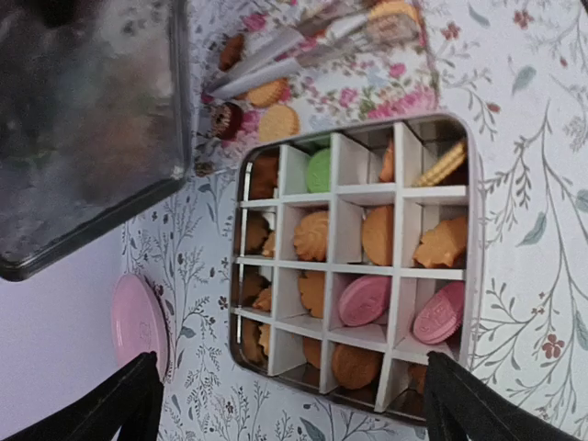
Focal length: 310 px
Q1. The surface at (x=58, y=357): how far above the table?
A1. Its height is 13.2 cm.

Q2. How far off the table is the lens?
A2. It's 22.1 cm up.

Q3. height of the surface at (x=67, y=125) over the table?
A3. It's 19.4 cm up.

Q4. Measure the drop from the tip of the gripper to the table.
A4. The tips are 14.3 cm up.

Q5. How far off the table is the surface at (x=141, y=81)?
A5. Its height is 15.4 cm.

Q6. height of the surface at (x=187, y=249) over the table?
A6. It's 0.0 cm up.

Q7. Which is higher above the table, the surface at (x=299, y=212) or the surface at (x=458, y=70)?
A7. The surface at (x=299, y=212) is higher.

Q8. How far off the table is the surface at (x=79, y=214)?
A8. Its height is 17.0 cm.

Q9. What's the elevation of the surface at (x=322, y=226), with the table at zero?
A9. It's 3.9 cm up.

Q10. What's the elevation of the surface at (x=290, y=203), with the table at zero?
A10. Its height is 4.7 cm.

